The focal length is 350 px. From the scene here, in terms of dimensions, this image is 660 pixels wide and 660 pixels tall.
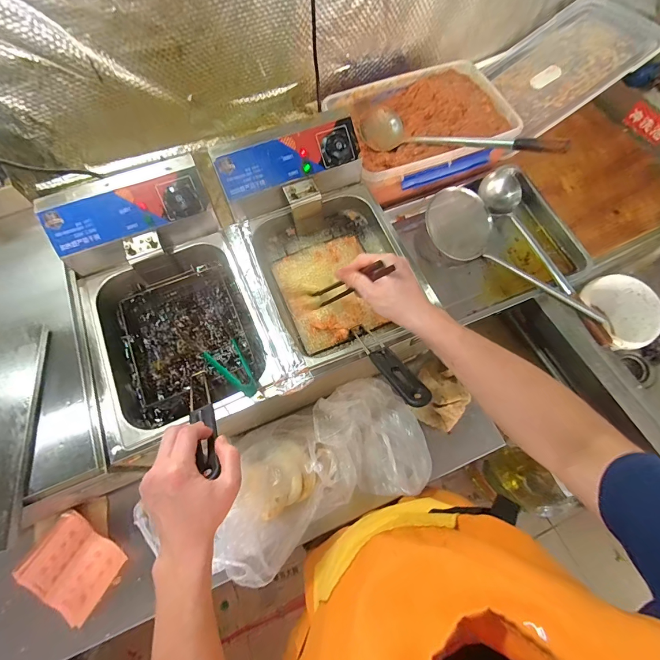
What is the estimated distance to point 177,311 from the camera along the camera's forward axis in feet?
2.158

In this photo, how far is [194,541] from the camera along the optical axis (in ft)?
1.166

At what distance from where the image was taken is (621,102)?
2.944 feet

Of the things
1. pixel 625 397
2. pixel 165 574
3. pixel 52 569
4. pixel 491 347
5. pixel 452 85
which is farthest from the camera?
pixel 452 85

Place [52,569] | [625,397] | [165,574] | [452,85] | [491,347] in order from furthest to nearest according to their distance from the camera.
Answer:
[452,85] → [625,397] → [52,569] → [491,347] → [165,574]

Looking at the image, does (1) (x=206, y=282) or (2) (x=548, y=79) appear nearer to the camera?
(1) (x=206, y=282)

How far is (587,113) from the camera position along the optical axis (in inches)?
38.54

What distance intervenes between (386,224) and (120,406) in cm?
55.1

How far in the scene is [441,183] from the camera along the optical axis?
2.735 ft

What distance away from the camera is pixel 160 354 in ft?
2.059

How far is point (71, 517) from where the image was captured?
0.606 meters

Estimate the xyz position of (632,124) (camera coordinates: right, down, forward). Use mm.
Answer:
(777, -527, 906)

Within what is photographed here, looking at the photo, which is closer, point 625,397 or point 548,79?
point 625,397

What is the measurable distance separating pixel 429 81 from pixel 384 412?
0.789 meters

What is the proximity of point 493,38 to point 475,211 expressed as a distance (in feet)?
1.521

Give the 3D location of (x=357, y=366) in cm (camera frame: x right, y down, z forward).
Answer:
(5.4, 6.9, 67.9)

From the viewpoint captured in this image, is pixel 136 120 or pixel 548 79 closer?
pixel 136 120

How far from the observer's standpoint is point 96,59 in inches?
24.37

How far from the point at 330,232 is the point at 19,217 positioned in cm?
59.4

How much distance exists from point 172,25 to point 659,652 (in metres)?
0.950

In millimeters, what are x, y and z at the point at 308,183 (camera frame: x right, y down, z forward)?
(-37, -258, 623)

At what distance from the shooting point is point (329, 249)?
0.677m

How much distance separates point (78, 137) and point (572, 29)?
1.152 m
